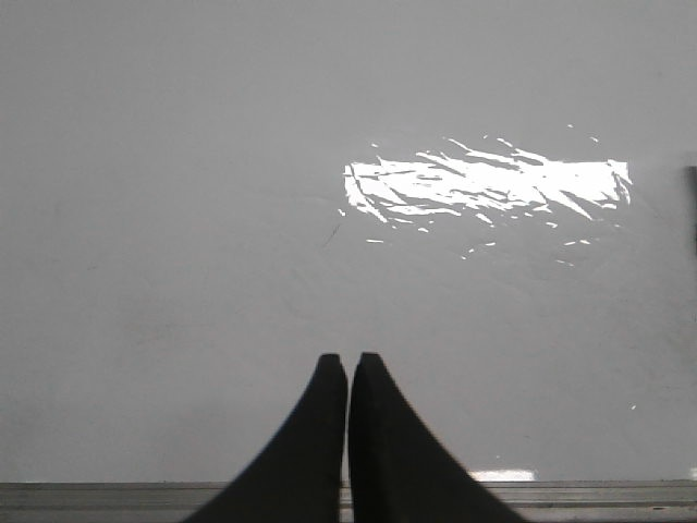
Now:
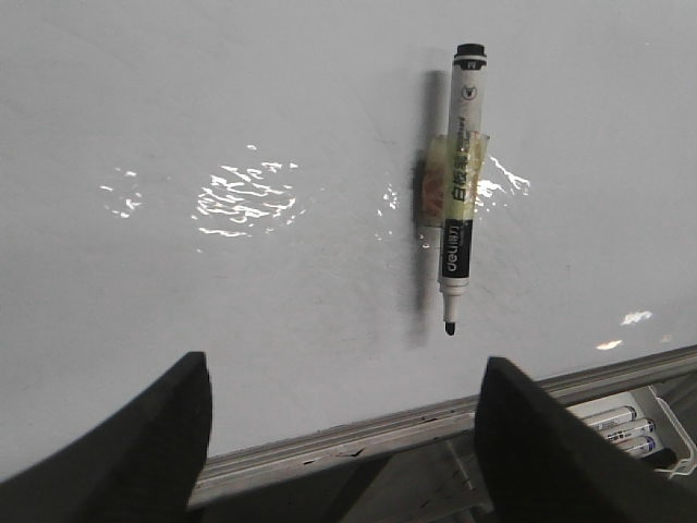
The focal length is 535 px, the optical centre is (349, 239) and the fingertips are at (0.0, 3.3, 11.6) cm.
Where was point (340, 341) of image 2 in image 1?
[664, 388]
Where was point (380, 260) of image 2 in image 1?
[686, 315]
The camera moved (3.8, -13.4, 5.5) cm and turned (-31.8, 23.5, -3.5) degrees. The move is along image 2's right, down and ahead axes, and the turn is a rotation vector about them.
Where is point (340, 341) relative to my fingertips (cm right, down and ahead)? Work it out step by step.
In image 1: (664, 388)
Lens distortion: small
With the camera's turn undone = (664, 388) rotated by (31.8, -23.5, 3.5) degrees = (411, 90)
Shift in y = 90 − 341 = -251 px
Pixels from centre = 90 − 239 = -149 px
Depth = (focal length × move down − pixels from centre × move ahead) ÷ shift = (535 × (-13.4) − (-149) × 5.5) ÷ (-251) = (-7169 − (-819.5)) ÷ (-251) = -6349.5 ÷ (-251) = 25.3 cm
Right of the camera = (x − centre x) × depth ÷ focal length = (340 − 349) × 25.3 ÷ 535 = -0.4 cm
Down from the camera = (y − centre y) × depth ÷ focal length = (341 − 239) × 25.3 ÷ 535 = 4.8 cm
From the fingertips = (right, down, depth) − fingertips = (-0.4, 4.8, 25.3) − (0.0, 3.3, 11.6) = (-0.4, 1.5, 13.7) cm
Between the fingers? no
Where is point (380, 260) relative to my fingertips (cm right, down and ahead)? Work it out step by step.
In image 1: (686, 315)
Lens distortion: small
With the camera's turn undone = (686, 315) rotated by (31.8, -23.5, 3.5) degrees = (443, 25)
Shift in y = 25 − 260 = -235 px
Pixels from centre = 25 − 239 = -214 px
Depth = (focal length × move down − pixels from centre × move ahead) ÷ shift = (535 × (-13.4) − (-214) × 5.5) ÷ (-235) = (-7169 − (-1177)) ÷ (-235) = -5992 ÷ (-235) = 25.5 cm
Right of the camera = (x − centre x) × depth ÷ focal length = (380 − 349) × 25.5 ÷ 535 = 1.5 cm
Down from the camera = (y − centre y) × depth ÷ focal length = (260 − 239) × 25.5 ÷ 535 = 1.0 cm
From the fingertips = (right, down, depth) − fingertips = (1.5, 1.0, 25.5) − (0.0, 3.3, 11.6) = (1.5, -2.3, 13.9) cm
Between the fingers? no
